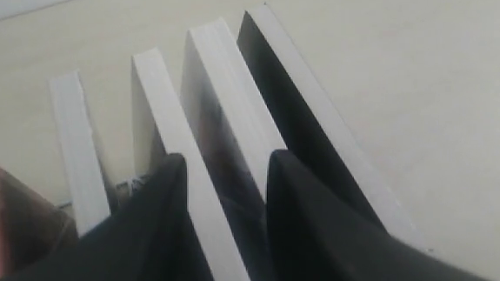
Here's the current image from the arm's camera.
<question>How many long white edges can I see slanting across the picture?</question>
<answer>There are four long white edges.</answer>
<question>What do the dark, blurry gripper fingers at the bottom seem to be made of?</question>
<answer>Black plastic or rubber</answer>
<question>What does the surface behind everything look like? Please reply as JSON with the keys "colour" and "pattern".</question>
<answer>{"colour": "pale beige-grey", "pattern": "plain"}</answer>
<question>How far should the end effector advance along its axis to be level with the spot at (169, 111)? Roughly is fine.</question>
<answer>6 centimeters</answer>
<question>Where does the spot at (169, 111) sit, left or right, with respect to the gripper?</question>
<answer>left</answer>
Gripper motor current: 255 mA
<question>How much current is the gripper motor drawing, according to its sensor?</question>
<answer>255 mA</answer>
